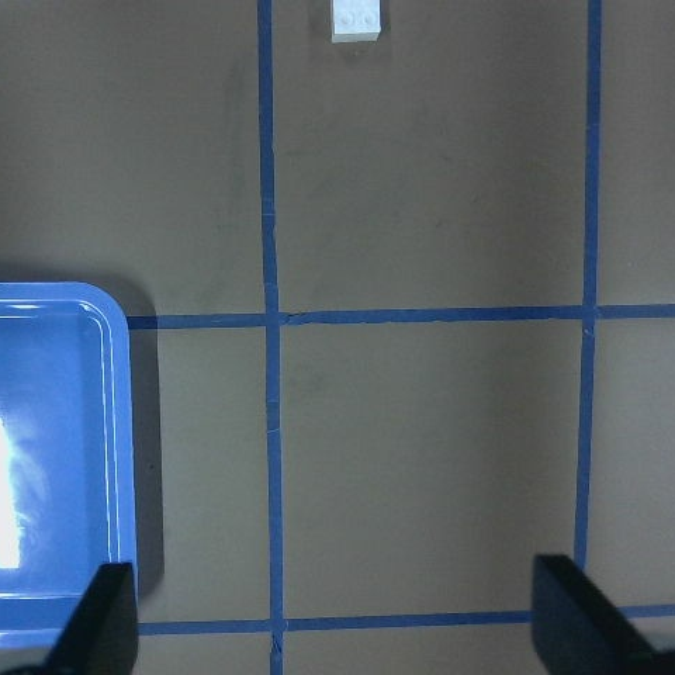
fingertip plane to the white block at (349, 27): 31.2cm
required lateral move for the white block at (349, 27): right
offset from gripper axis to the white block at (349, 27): 3.3cm right, 23.6cm up
